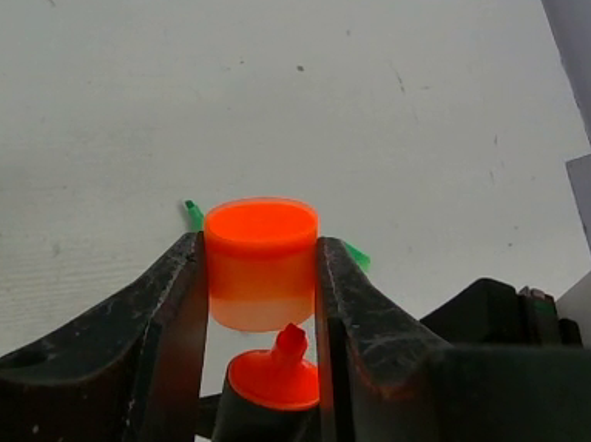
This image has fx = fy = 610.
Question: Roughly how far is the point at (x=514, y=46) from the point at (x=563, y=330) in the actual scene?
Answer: 588 mm

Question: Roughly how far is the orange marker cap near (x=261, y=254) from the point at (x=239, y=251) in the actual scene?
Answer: 5 mm

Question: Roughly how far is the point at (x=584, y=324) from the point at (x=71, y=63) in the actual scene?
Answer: 365 mm

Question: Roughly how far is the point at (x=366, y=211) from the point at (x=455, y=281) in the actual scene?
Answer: 108 mm

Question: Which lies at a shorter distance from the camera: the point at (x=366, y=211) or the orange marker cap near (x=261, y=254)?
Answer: the orange marker cap near (x=261, y=254)

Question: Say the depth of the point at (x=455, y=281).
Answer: 546 mm

